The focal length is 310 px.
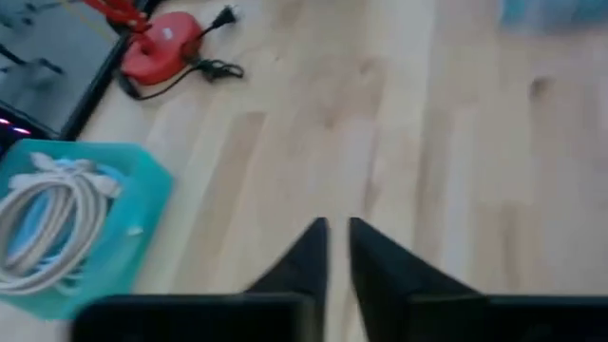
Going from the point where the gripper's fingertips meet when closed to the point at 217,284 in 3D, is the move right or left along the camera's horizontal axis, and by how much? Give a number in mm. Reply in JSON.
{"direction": "left", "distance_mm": 99}

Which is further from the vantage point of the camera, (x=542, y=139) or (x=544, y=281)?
(x=542, y=139)

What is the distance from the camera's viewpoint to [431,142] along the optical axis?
0.988ft

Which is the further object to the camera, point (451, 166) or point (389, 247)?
point (451, 166)

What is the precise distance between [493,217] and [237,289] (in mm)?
238

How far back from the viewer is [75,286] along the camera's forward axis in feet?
1.033

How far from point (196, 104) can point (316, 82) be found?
0.184 metres

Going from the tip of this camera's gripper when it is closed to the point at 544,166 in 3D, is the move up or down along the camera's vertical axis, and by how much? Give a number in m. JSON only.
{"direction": "up", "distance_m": 0.026}

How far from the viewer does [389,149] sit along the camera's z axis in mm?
312

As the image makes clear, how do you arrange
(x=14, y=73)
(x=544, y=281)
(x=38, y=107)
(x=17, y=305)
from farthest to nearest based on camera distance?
(x=14, y=73)
(x=38, y=107)
(x=17, y=305)
(x=544, y=281)

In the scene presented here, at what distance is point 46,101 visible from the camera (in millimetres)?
2342

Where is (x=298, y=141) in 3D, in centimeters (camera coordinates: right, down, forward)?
(-0.9, -3.8, 35.5)

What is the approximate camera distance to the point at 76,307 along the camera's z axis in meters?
0.286

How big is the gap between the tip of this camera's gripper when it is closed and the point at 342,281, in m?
0.178

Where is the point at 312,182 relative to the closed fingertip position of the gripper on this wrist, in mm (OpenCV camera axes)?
(-4, -10, 214)

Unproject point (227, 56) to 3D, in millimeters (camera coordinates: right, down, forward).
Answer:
(-122, -183, 474)

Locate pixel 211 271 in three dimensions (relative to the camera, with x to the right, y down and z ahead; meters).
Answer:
(-0.098, 0.100, 0.316)

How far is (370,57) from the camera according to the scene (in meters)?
0.378

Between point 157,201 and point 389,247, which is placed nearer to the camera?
point 389,247

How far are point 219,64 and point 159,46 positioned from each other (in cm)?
13.0

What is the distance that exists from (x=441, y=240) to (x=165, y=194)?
0.313m

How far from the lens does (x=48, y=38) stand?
287.8 centimetres

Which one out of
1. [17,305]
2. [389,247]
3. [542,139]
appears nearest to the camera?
[389,247]

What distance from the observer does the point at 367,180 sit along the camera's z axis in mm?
305

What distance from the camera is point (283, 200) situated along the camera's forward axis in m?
0.326

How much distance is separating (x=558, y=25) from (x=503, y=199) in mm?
198

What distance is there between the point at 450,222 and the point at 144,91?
0.488 m
